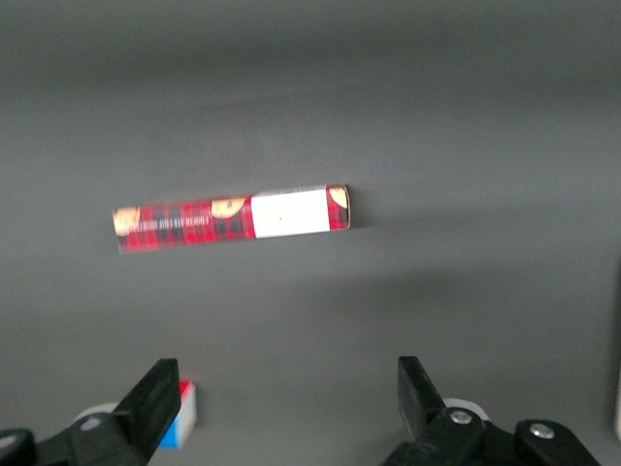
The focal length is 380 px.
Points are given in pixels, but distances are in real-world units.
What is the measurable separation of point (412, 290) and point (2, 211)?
0.51 metres

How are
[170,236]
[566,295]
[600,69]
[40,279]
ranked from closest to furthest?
[170,236] < [600,69] < [566,295] < [40,279]

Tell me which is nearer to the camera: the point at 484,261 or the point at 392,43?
the point at 392,43

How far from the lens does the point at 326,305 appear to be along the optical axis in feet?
1.51

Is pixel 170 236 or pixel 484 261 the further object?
pixel 484 261

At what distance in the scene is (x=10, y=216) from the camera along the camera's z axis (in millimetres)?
463

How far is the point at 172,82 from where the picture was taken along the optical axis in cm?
42.5

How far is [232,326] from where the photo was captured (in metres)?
0.47

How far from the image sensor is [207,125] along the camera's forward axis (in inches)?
16.98

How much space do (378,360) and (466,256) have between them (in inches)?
6.55

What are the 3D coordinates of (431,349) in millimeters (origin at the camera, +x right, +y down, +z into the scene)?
(146, 137, 464)

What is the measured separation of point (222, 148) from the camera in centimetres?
43.5

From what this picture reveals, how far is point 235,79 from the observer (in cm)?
42.1

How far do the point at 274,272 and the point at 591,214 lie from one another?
1.220 feet

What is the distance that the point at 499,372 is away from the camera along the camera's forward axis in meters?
0.47

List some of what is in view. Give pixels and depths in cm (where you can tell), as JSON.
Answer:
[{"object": "colour cube", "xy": [179, 419]}, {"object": "red cookie box", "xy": [232, 218], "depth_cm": 36.2}]

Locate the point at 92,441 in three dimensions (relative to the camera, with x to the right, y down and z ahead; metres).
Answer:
(-0.057, 0.052, 0.096)

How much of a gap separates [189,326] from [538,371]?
43.8 cm
